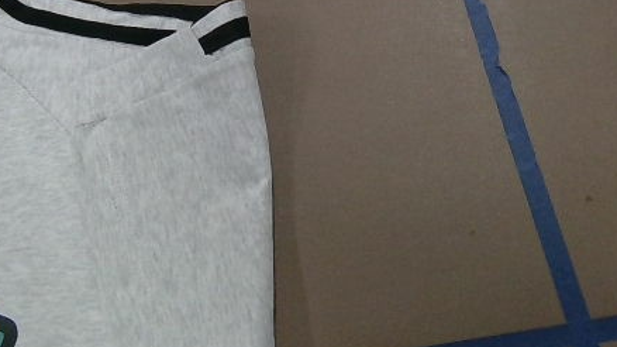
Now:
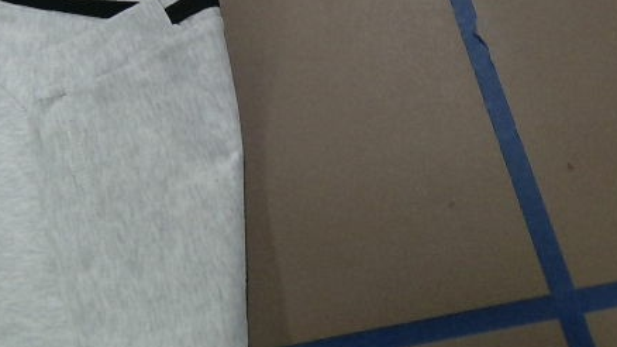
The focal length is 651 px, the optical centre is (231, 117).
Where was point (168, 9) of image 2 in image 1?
[201, 39]
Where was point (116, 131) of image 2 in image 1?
[152, 155]
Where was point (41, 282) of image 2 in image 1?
[83, 297]
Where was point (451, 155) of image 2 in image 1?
[472, 185]
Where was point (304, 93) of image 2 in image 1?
[331, 121]
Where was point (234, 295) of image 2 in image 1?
[262, 315]
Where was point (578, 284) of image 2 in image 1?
[594, 314]
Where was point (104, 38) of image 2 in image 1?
[142, 66]
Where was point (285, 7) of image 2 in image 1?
[313, 37]
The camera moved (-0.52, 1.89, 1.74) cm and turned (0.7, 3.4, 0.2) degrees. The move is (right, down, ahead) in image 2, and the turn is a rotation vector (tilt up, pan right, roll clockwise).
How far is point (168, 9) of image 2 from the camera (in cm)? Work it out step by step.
In image 1: (201, 39)
Lens distortion: small
Corrected for the turn = (201, 39) rotated by (-0.7, -3.4, -0.2) degrees = (162, 47)
Disparity in y = 47 − 9 = 38 px
Pixels from centre = 47 − 117 = -70 px
Depth = (focal length × move down − pixels from centre × move ahead) / disparity = (651 × 1.89 − (-70) × 1.74) / 38 = (1230.39 − (-121.8)) / 38 = 1352.19 / 38 = 35.6 cm
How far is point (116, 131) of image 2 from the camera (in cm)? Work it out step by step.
In image 1: (152, 155)
Lens distortion: small
Corrected for the turn = (152, 155) rotated by (-0.7, -3.4, -0.2) degrees = (113, 164)
Disparity in y = 164 − 131 = 33 px
Pixels from centre = 164 − 117 = 47 px
Depth = (focal length × move down − pixels from centre × move ahead) / disparity = (651 × 1.89 − 47 × 1.74) / 33 = (1230.39 − 81.78) / 33 = 1148.61 / 33 = 34.8 cm
